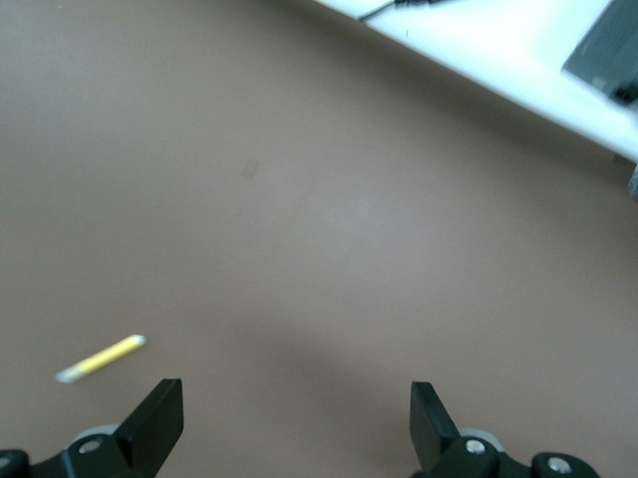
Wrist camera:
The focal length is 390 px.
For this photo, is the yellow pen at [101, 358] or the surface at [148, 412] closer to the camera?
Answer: The surface at [148, 412].
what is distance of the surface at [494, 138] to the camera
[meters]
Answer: 0.552 meters.
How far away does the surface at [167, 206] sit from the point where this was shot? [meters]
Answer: 0.581 meters.
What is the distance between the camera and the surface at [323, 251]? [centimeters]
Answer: 55.8 centimeters.
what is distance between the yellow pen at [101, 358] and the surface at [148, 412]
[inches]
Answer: 20.7 inches.
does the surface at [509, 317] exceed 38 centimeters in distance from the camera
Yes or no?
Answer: Yes.
